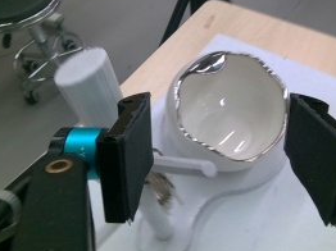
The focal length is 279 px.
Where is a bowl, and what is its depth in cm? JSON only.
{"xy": [231, 111], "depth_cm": 34.5}
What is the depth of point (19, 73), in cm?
121.6
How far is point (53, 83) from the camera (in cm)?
132.2
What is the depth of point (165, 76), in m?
0.47
